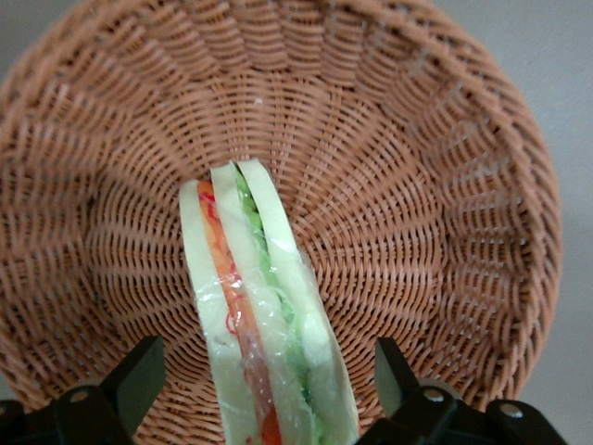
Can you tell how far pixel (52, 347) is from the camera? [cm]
20.3 centimetres.

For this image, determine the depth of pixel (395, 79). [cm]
17.5 centimetres.

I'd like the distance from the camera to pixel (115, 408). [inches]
4.4 inches.

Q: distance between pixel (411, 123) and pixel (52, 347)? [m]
0.235 metres.

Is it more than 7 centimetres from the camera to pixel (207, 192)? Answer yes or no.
Yes.

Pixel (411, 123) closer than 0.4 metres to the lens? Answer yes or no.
Yes.

